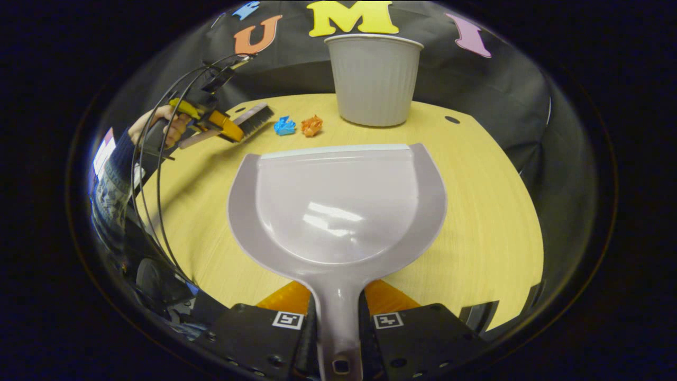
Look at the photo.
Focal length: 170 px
Q1. Tell me how far into the scene the broom at pixel [252, 119] sits, measured from the camera. A rough figure will do. Say it as you would aloud.
A1. Thirty-three centimetres.

Q2. Need depth of the dustpan at pixel [338, 206] from the camera. A rough figure will do. Say it as you would aloud.
A2. Seventeen centimetres.

Q3. Which has more distance from the camera: the spot at [381, 84] or the spot at [283, 270]?
A3. The spot at [381, 84].

Q4. The blue scrap at pixel [285, 126] — depth? A rough figure will do. Say it as you would aloud.
A4. Thirty-three centimetres.

Q5. Need depth of the ribbed garbage bin at pixel [374, 79] from the camera. A rough figure will do. Say it as you would aloud.
A5. Twenty-five centimetres.

